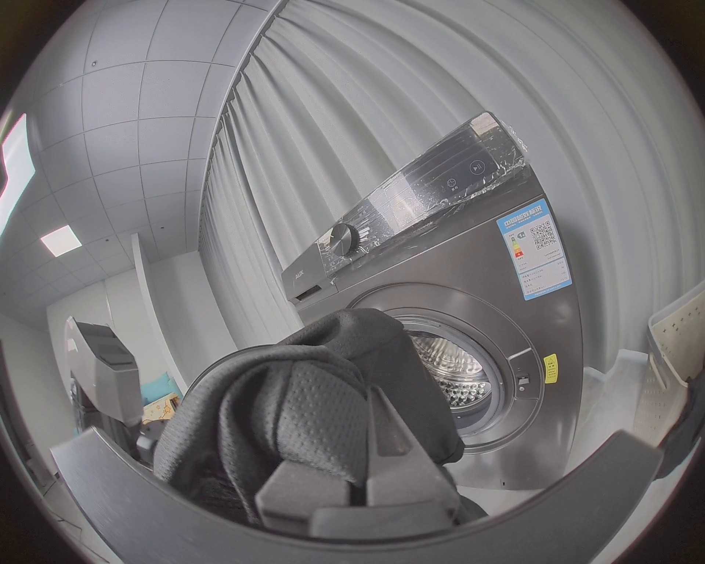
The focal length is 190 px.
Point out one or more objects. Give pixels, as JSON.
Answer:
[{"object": "black garment", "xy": [295, 412]}]

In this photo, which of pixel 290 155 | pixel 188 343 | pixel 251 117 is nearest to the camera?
pixel 290 155

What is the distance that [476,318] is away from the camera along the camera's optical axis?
0.252 meters

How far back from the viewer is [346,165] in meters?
0.834

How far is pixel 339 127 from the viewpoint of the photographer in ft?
2.396

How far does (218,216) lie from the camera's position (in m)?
2.015

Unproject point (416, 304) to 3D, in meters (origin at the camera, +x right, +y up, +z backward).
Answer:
(0.107, -0.037, -0.310)

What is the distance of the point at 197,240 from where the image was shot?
10.804 ft

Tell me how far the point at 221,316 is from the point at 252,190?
10.540 ft

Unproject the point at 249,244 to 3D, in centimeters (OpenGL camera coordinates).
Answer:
(-92.0, 33.4, -154.8)

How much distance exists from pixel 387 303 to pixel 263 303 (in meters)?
1.643

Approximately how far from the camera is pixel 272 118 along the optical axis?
968 mm

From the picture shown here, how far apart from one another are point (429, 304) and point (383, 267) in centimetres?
9.7

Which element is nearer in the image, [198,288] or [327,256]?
[327,256]

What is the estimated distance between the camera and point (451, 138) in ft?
0.636

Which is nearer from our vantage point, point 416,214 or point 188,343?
point 416,214

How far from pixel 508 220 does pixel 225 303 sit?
363.3 cm

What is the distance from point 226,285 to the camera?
99.08 inches
